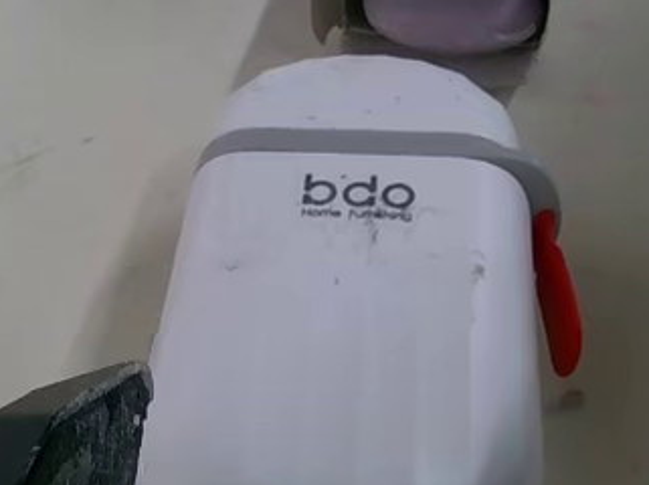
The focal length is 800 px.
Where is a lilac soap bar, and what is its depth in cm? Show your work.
Pixel: (431, 9)
Edge pixels: (364, 9), (542, 13)
Size in the image = √((542 - 364)² + (13 - 9)²) = 178 px
Physical size ≈ 4.8 cm
Distance = focal length · physical size / size in the image = 800 · 4.8 / 178 = 21.6 cm
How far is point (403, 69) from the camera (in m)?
0.17
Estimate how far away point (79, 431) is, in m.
0.08
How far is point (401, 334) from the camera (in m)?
0.12
